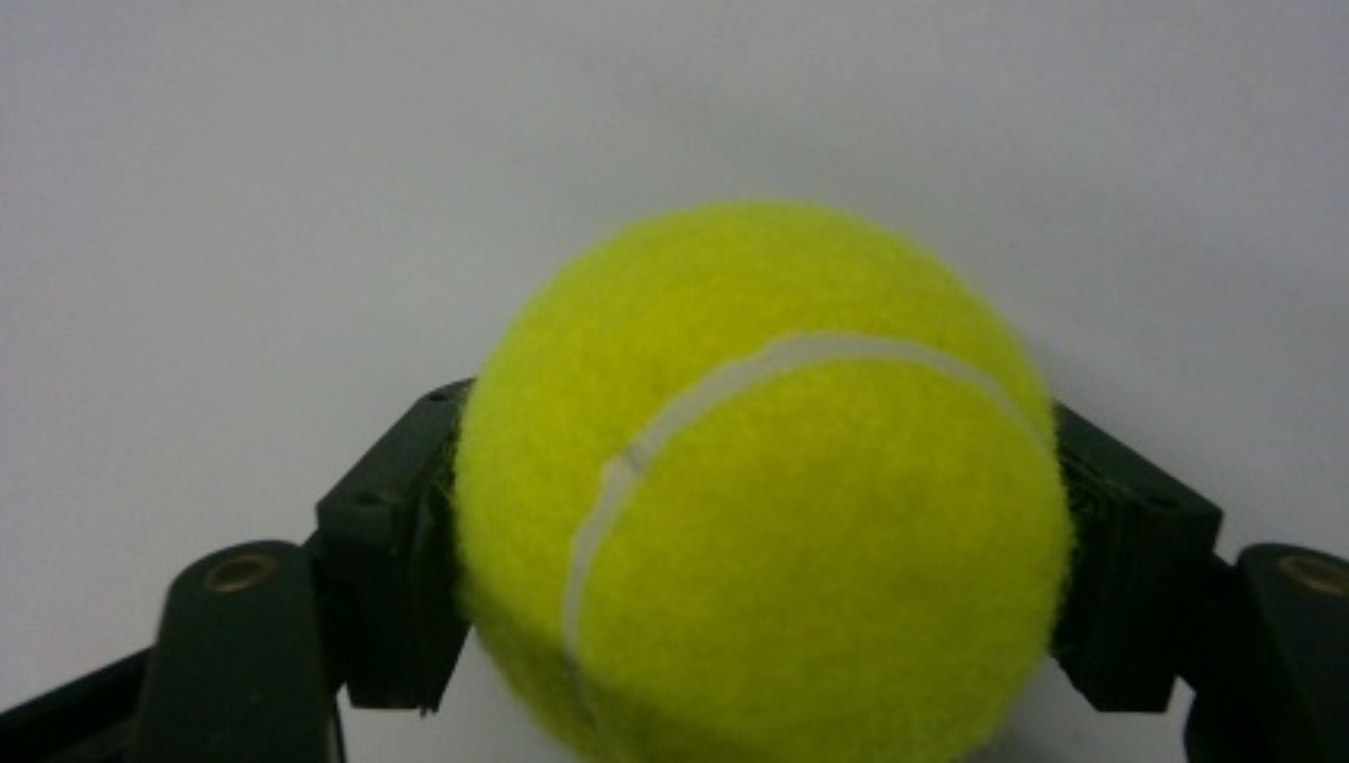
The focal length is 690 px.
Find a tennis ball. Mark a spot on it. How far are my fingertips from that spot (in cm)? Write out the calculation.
Where the fingertips would meet: at (728, 421), depth ≈ 11.2 cm
Tennis ball: at (765, 532), depth ≈ 5.7 cm
Ahead = object depth - fingertip depth = 5.7 - 11.2 = -5.5 cm
Right of the fingertips ≈ -0.1 cm
Down from the fingertips ≈ 0.6 cm
Straight-line distance = √(ahead² + right² + down²) = √((-5.5)² + (-0.1)² + 0.6²) = 5.5 cm
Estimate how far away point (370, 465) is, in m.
0.07
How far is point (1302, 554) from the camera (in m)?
0.07
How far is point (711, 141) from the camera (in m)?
0.14
